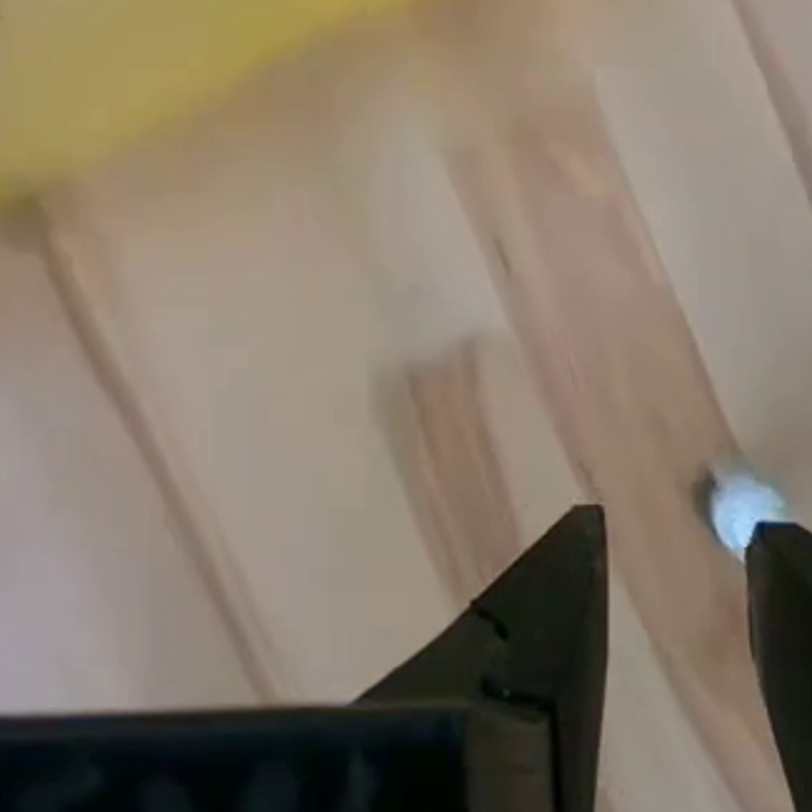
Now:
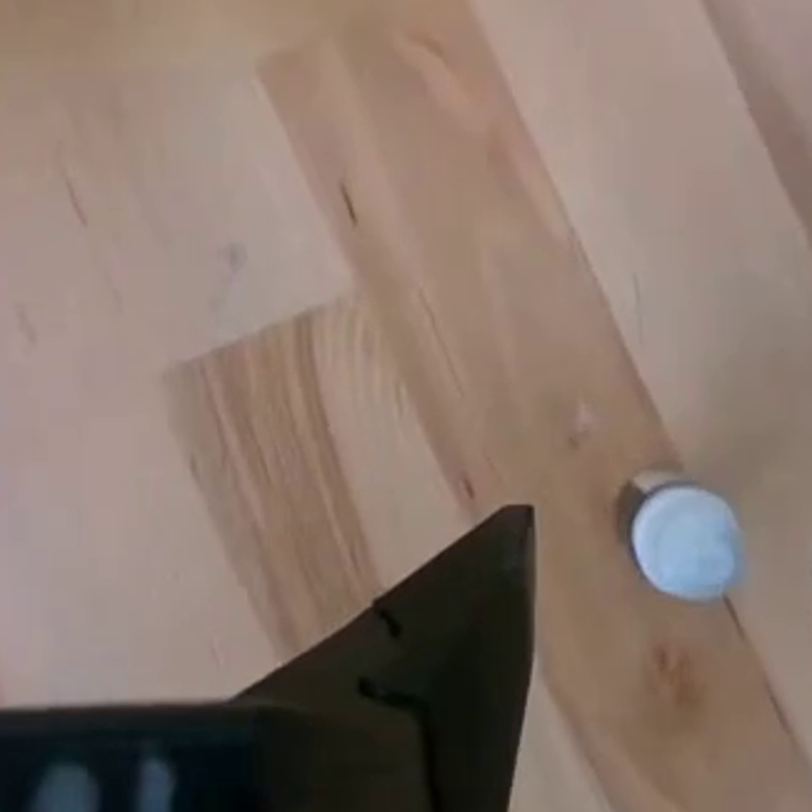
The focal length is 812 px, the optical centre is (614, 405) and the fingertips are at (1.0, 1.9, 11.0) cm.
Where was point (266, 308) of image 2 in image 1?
[441, 331]
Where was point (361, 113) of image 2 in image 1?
[513, 188]
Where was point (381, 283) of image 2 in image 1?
[524, 318]
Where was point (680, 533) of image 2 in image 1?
[749, 516]
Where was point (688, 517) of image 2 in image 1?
[755, 505]
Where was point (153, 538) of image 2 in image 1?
[363, 505]
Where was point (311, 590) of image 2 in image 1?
[472, 549]
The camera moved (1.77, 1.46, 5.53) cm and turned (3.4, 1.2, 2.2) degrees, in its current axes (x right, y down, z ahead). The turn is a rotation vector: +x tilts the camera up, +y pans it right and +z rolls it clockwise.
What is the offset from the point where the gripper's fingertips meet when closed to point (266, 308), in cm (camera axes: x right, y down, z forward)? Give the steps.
Match in image 1: (441, 331)
Lens distortion: small
Corrected for the turn = (441, 331) rotated by (-3.4, -1.2, -2.2) degrees = (422, 386)
Parallax in x = 422 − 266 = 156 px
Pixels from centre = 422 − 614 = -192 px
Depth = (focal length × move right − pixels from centre × move ahead) ÷ parallax = (812 × 1.77 − (-192) × 5.53) ÷ 156 = (1437.24 − (-1061.76)) ÷ 156 = 2499 ÷ 156 = 16.0 cm
Right of the camera = (x − centre x) × depth ÷ focal length = (266 − 614) × 16.0 ÷ 812 = -6.9 cm
Down from the camera = (y − centre y) × depth ÷ focal length = (308 − 405) × 16.0 ÷ 812 = -1.9 cm
From the fingertips = (right, down, depth) − fingertips = (-6.9, -1.9, 16.0) − (1.0, 1.9, 11.0) = (-7.9, -3.8, 5.0) cm
Between the fingers? no
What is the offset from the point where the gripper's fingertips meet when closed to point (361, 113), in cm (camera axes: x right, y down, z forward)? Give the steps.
Match in image 1: (513, 188)
Lens distortion: small
Corrected for the turn = (513, 188) rotated by (-3.4, -1.2, -2.2) degrees = (490, 243)
Parallax in y = 243 − 113 = 130 px
Pixels from centre = 243 − 405 = -162 px
Depth = (focal length × move down − pixels from centre × move ahead) ÷ parallax = (812 × 1.46 − (-162) × 5.53) ÷ 130 = (1185.52 − (-895.86)) ÷ 130 = 2081.38 ÷ 130 = 16.0 cm
Right of the camera = (x − centre x) × depth ÷ focal length = (361 − 614) × 16.0 ÷ 812 = -5.0 cm
Down from the camera = (y − centre y) × depth ÷ focal length = (113 − 405) × 16.0 ÷ 812 = -5.8 cm
From the fingertips = (right, down, depth) − fingertips = (-5.0, -5.8, 16.0) − (1.0, 1.9, 11.0) = (-6.0, -7.7, 5.0) cm
Between the fingers? no
